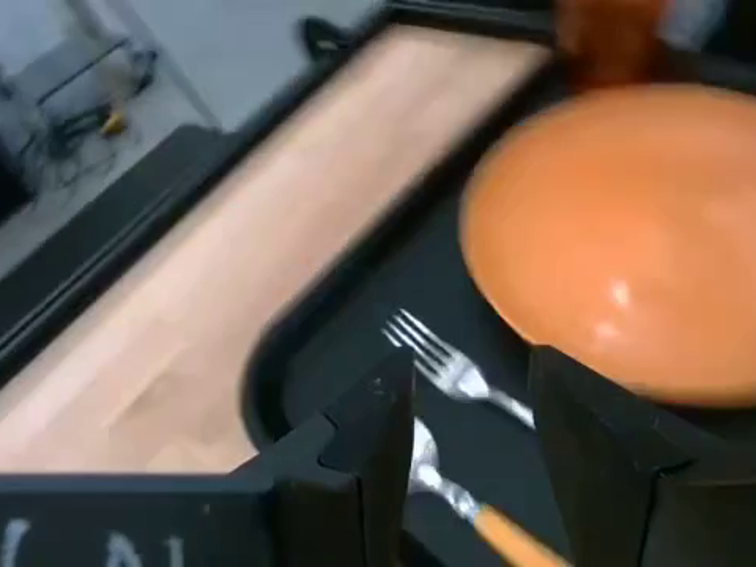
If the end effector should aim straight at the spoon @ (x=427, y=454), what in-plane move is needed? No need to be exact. The offset is 0 inches left and 5 inches down.
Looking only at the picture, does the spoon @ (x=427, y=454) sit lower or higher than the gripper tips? The spoon @ (x=427, y=454) is lower in the picture.
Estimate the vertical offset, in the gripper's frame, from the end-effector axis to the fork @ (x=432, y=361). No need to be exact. The up/down move of the end effector in its own frame that lines it up with the fork @ (x=432, y=361) is 4 inches down.
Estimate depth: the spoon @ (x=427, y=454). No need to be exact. The depth is 12 inches.
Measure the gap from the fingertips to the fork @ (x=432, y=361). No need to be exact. About 9 inches from the fork @ (x=432, y=361).
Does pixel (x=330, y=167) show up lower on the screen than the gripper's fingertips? No.
